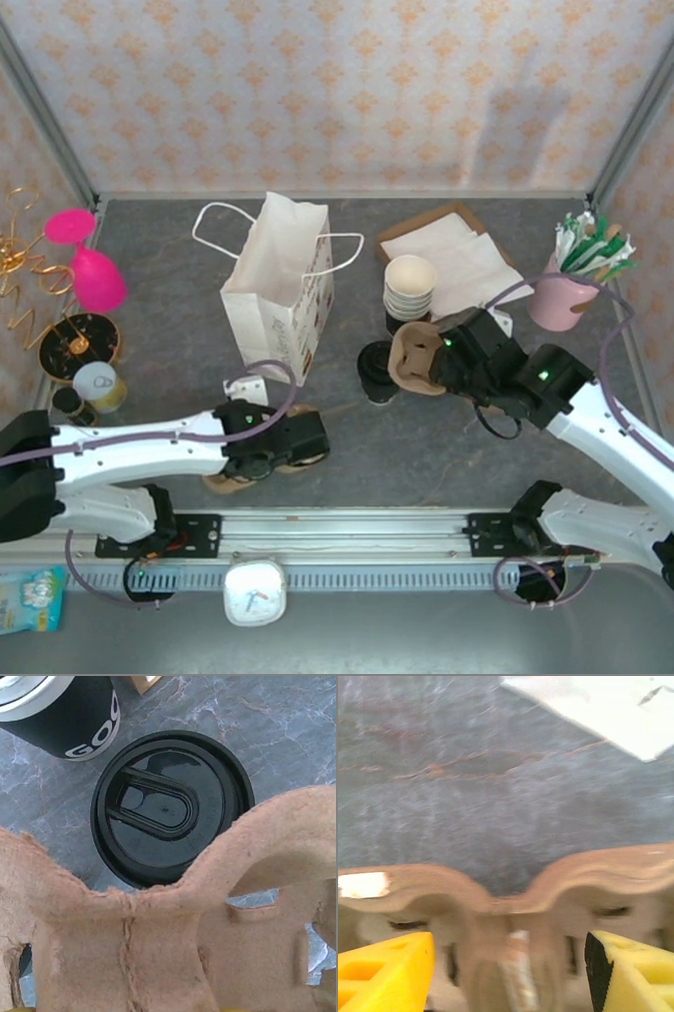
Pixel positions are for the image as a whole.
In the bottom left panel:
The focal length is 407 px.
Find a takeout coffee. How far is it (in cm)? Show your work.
Location: (172, 822)
Edge pixels: (103, 860), (220, 745)
Span in pixels = sqrt((220 - 103)**2 + (860 - 745)**2) = 164 px
Physical span ~ 8.5 cm
Depth = focal length * physical span / span in pixels = 407 * 8.5 / 164 = 21.1 cm
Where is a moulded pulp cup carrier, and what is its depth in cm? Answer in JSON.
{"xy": [133, 941], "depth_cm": 7.4}
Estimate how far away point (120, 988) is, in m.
0.073
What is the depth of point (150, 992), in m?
0.073
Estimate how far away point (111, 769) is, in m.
0.209
